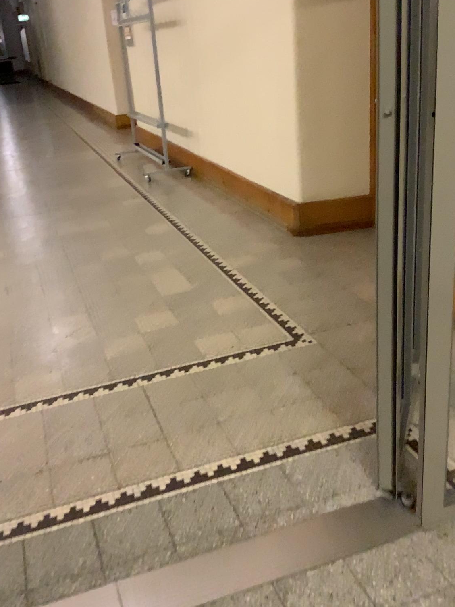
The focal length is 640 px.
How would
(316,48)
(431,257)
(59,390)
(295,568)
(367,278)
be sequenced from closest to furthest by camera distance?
(431,257), (295,568), (59,390), (367,278), (316,48)

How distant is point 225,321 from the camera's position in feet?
10.3

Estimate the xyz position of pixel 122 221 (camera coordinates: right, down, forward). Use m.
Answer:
(-0.80, -0.63, 4.87)

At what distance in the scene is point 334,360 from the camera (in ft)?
8.79

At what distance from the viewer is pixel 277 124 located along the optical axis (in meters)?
4.31

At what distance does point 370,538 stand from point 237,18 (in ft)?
12.7

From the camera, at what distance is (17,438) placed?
7.67 feet

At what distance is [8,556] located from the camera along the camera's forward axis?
70.6 inches

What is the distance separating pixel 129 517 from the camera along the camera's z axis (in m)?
1.91

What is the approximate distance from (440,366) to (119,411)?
1292mm

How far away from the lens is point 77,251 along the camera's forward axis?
4.29m

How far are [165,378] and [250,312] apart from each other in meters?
0.70

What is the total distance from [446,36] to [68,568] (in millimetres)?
1635

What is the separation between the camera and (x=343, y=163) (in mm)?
4168

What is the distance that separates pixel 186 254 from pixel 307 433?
81.5 inches

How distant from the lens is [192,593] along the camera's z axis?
1638 millimetres

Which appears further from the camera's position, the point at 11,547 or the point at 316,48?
the point at 316,48

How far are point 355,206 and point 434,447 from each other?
279 centimetres

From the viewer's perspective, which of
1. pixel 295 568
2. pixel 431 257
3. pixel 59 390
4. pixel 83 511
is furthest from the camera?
pixel 59 390

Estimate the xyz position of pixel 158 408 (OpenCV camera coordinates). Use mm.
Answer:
(-260, 400, 2460)

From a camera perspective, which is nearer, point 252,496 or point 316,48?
point 252,496

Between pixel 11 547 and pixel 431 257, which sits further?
pixel 11 547

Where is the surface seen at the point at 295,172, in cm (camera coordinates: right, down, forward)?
(44, -85, 415)
